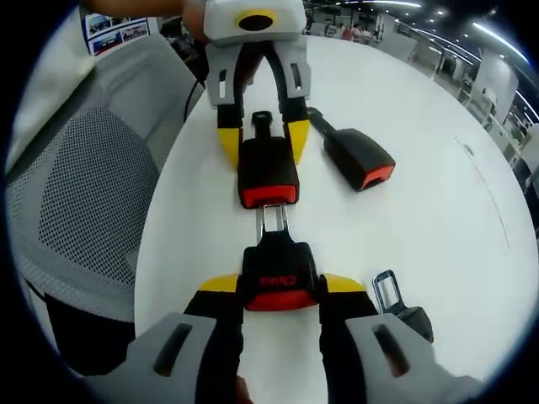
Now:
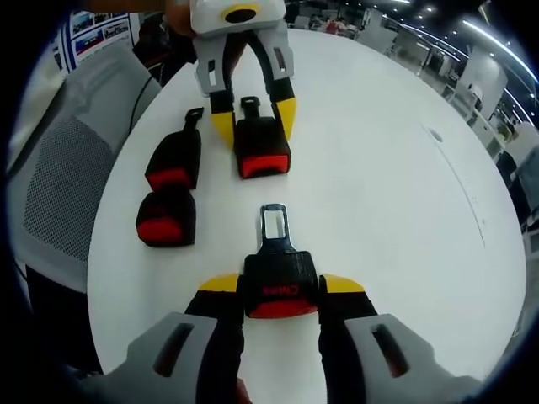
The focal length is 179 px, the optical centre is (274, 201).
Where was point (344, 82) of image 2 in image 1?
[392, 97]
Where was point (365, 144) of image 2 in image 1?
[426, 162]
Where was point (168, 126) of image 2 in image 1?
hidden
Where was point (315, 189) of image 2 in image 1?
[403, 206]
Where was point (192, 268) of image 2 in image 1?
hidden
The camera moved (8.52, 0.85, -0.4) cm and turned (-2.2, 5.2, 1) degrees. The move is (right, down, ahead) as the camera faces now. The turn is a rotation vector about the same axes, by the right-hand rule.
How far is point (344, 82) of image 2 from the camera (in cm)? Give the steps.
Same point in image 1: (392, 97)
Lens distortion: too large to triangulate
Depth ≈ 30.2 cm
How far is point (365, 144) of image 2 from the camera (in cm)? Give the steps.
Same point in image 1: (426, 162)
Lens distortion: too large to triangulate
Depth ≈ 21.7 cm
